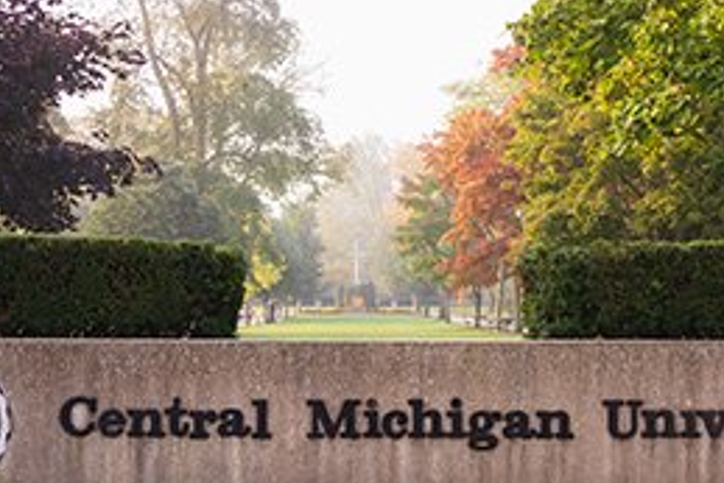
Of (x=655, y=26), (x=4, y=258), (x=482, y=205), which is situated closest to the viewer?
(x=4, y=258)

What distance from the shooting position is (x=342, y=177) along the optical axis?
54344 millimetres

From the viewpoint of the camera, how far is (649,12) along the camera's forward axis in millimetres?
15346

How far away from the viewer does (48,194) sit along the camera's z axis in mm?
18392

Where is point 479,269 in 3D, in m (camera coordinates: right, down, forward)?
(3.91, 0.92, 49.61)

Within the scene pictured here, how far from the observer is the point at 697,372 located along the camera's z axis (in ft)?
38.0

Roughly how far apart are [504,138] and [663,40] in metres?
31.6

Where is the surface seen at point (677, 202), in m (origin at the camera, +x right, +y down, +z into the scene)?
(6.26, -0.81, 29.75)

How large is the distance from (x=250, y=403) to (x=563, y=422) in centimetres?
242

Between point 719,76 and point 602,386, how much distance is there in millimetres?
3992

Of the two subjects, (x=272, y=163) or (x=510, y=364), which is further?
(x=272, y=163)

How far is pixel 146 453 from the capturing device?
11.0 meters

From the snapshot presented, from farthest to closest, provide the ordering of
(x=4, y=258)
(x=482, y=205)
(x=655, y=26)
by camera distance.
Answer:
(x=482, y=205), (x=655, y=26), (x=4, y=258)

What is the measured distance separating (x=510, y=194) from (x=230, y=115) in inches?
411

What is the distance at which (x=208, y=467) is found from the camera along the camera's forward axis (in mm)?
11032

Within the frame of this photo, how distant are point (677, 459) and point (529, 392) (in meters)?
1.25

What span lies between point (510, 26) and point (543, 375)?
6.55 meters

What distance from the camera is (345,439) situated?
1120cm

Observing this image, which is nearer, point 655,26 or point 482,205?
point 655,26

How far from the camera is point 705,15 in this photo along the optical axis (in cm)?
1355

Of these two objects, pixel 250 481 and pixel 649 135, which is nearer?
pixel 250 481

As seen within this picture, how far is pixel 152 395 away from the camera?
1095 centimetres

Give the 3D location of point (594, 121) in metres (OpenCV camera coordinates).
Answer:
(5.18, -2.74, 33.15)
